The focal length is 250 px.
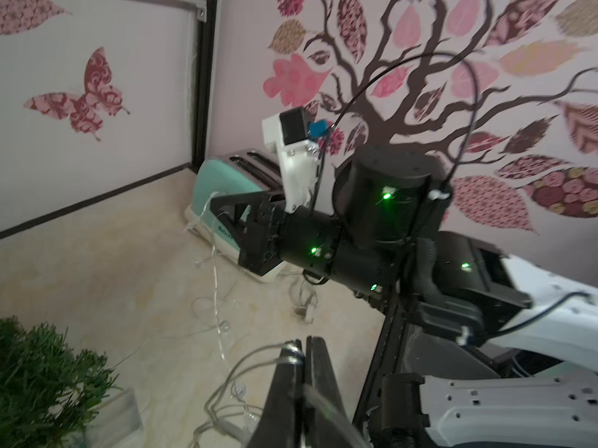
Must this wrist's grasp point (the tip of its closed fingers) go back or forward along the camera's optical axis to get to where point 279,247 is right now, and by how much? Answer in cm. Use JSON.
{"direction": "forward", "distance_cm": 14.7}

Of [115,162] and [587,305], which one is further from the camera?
[115,162]

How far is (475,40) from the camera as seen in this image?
411mm

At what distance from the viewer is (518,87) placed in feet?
1.36

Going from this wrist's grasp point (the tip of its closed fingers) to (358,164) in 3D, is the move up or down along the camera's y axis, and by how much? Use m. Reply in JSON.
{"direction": "up", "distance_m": 0.089}

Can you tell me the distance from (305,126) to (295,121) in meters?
0.01

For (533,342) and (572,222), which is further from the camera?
(572,222)

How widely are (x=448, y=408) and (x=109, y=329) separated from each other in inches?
21.04

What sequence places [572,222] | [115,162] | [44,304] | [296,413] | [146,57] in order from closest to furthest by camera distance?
[296,413]
[44,304]
[572,222]
[146,57]
[115,162]

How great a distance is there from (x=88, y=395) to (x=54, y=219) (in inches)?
20.76

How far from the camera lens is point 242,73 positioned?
2.155 ft

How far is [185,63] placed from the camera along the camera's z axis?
0.67 meters

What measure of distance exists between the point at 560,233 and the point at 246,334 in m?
0.63

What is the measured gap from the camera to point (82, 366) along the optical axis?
0.22m

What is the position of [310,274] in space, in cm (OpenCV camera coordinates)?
(1.1, 4.5, 24.6)

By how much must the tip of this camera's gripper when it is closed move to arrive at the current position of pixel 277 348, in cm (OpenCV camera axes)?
(-4.3, 18.2, 40.4)

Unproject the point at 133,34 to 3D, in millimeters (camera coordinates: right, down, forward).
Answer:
(-366, -393, 540)

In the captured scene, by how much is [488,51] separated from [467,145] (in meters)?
0.15

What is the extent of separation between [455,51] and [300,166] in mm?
402

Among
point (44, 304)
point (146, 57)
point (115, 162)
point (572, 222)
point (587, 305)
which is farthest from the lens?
point (115, 162)

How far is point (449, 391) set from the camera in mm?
350

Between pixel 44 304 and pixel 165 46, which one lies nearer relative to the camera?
pixel 44 304

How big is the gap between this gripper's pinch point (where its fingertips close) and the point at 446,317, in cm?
15.1

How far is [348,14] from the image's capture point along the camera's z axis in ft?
1.58

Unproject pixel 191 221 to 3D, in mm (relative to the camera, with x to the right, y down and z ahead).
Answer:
(-268, -7, 623)

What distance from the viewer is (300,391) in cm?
7.1

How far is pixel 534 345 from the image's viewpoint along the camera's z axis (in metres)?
0.20
